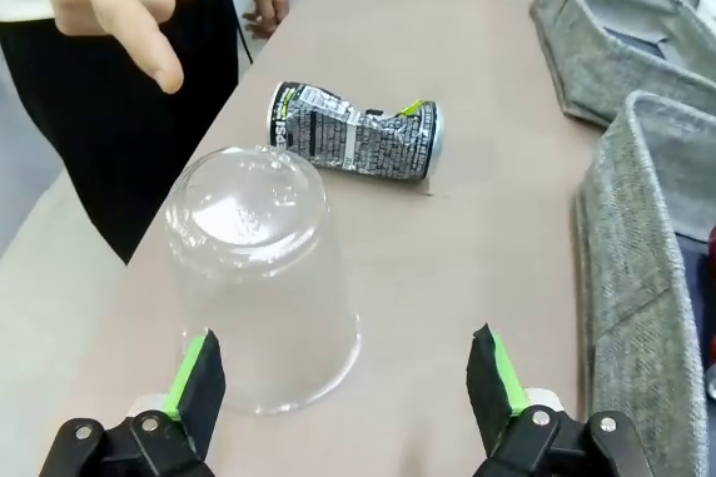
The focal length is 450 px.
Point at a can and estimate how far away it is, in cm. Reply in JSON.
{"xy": [313, 123], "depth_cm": 28.4}
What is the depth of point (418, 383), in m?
0.217
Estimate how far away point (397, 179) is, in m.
0.304
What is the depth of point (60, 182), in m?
1.539
